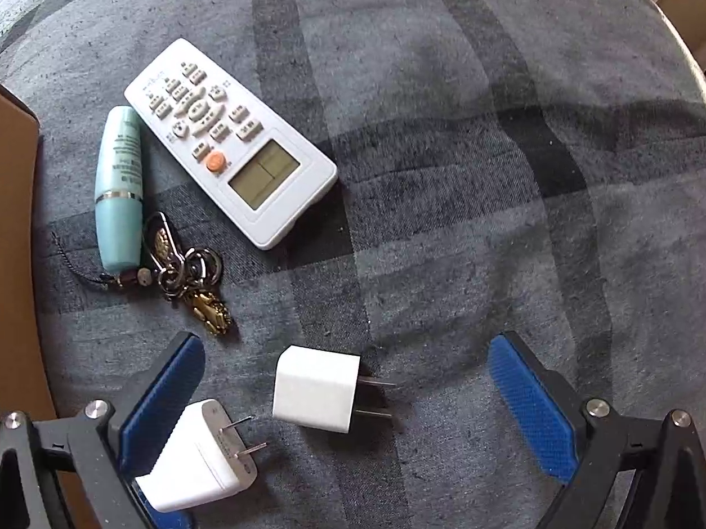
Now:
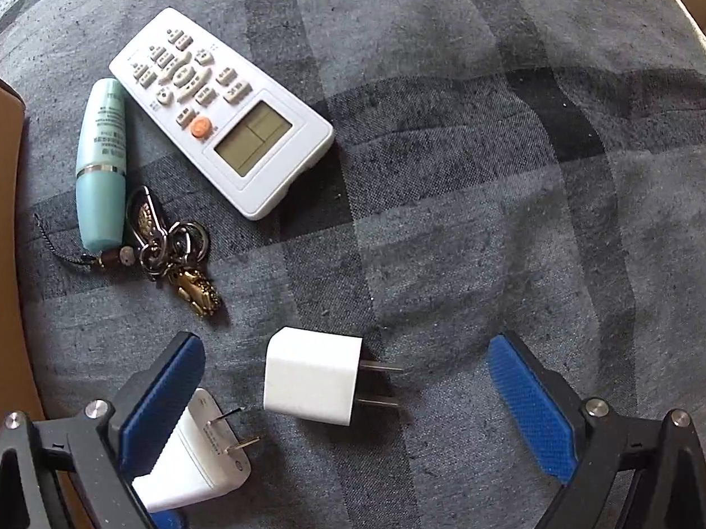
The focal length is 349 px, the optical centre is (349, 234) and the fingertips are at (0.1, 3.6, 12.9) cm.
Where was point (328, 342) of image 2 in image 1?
[330, 359]
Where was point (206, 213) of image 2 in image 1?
[219, 240]
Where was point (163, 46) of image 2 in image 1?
[178, 79]
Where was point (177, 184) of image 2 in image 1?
[191, 212]
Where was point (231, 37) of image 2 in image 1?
[242, 72]
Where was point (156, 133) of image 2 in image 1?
[171, 162]
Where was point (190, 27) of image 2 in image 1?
[203, 61]
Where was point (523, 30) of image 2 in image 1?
[515, 70]
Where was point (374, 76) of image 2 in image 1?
[374, 118]
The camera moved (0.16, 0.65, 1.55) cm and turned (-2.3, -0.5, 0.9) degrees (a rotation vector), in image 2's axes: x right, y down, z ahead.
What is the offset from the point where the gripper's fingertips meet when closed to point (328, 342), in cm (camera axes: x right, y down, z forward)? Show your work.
Match in image 1: (330, 359)
Lens distortion: small
With the camera's turn undone = (330, 359) rotated by (2.3, 0.5, -0.9) degrees = (335, 344)
Parallax in x = 335 - 328 = 7 px, too small to triangulate
Estimated depth ≈ 10.7 cm
Right of the camera = (x - centre x) * depth / focal length = (328 - 349) * 10.7 / 349 = -0.6 cm
Down from the camera = (y - centre y) * depth / focal length = (342 - 234) * 10.7 / 349 = 3.3 cm
Offset = (right, down, depth) - fingertips = (-0.6, 3.3, 10.7) - (0.1, 3.6, 12.9) = (-0.7, -0.3, -2.2) cm
Between the fingers? yes
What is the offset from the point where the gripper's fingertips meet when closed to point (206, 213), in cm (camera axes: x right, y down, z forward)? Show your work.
Match in image 1: (219, 240)
Lens distortion: too large to triangulate
Estimated depth ≈ 13.5 cm
Right of the camera ≈ -5.9 cm
Down from the camera ≈ -0.9 cm
Offset = (right, down, depth) - fingertips = (-5.9, -0.9, 13.5) - (0.1, 3.6, 12.9) = (-6.0, -4.5, 0.6) cm
Between the fingers? no
